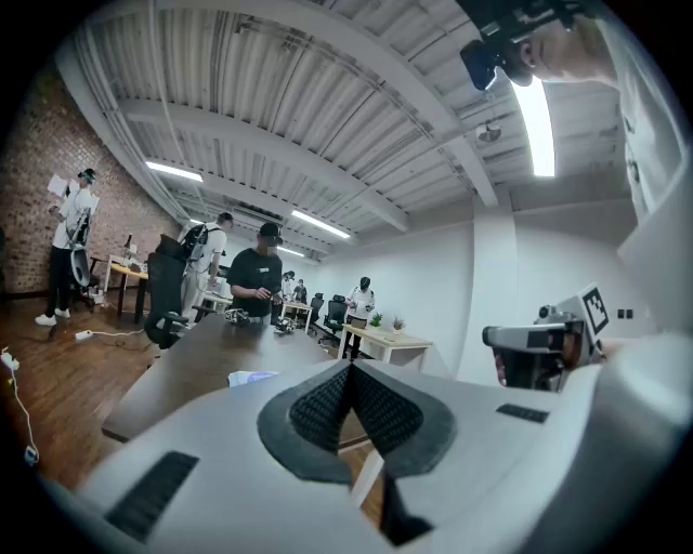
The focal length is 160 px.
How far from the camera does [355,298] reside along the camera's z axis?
9.498ft

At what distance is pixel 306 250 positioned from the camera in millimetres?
5802

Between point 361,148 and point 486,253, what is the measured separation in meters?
2.104

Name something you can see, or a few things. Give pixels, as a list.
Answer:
- white ceiling (325, 99)

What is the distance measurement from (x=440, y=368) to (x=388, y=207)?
274.0 cm

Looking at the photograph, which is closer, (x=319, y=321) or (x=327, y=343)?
(x=327, y=343)

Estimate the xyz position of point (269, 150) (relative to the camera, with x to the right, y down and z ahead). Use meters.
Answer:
(-1.017, -1.631, 1.653)

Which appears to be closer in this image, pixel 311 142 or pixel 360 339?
pixel 311 142

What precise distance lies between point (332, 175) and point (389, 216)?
119.2 cm

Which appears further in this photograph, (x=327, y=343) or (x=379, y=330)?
(x=327, y=343)

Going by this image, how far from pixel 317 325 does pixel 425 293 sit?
3590 mm

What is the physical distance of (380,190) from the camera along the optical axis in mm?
2581

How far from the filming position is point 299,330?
4.585 ft

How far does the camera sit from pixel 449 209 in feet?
7.876

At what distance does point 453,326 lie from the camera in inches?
80.87

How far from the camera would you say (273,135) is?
5.386 ft

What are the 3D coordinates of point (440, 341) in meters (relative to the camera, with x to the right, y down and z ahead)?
(1.354, 0.939, 2.149)

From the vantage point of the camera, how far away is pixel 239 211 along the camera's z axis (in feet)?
11.668
